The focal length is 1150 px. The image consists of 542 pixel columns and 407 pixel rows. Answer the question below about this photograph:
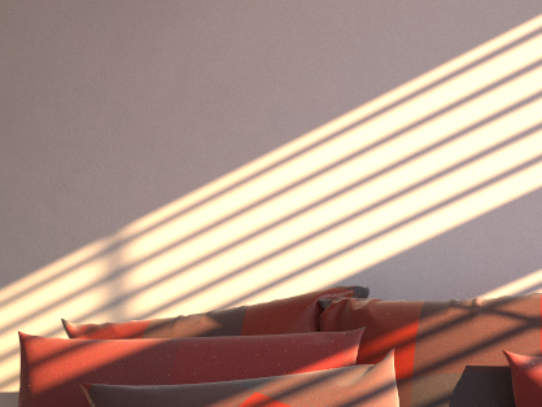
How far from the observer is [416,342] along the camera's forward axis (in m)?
2.34

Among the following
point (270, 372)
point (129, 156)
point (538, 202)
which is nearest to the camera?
point (270, 372)

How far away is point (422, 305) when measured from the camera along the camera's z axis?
8.01 ft

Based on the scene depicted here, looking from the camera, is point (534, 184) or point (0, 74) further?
point (0, 74)

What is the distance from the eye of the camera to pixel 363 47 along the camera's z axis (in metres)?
2.75

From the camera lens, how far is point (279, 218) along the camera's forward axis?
9.27 ft

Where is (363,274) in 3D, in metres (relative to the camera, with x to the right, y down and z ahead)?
(0.22, 0.17, 2.74)

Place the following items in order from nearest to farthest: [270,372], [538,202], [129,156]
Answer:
[270,372] → [538,202] → [129,156]

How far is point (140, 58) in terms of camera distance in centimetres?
297

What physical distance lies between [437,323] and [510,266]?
34 cm

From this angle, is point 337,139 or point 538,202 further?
point 337,139

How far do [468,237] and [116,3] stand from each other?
1104mm

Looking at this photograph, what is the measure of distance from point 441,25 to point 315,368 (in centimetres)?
89

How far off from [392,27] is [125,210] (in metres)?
0.84

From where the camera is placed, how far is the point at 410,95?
2708 millimetres

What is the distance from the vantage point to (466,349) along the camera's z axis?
2.29 meters

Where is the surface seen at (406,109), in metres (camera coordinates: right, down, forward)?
(0.32, -0.22, 2.71)

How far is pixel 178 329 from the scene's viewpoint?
2.62 metres

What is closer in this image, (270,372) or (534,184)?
(270,372)

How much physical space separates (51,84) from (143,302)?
0.63 meters

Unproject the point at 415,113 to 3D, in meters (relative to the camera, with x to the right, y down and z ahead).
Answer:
(0.34, -0.21, 2.70)

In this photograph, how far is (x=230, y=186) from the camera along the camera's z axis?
288cm

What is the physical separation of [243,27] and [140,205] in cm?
52
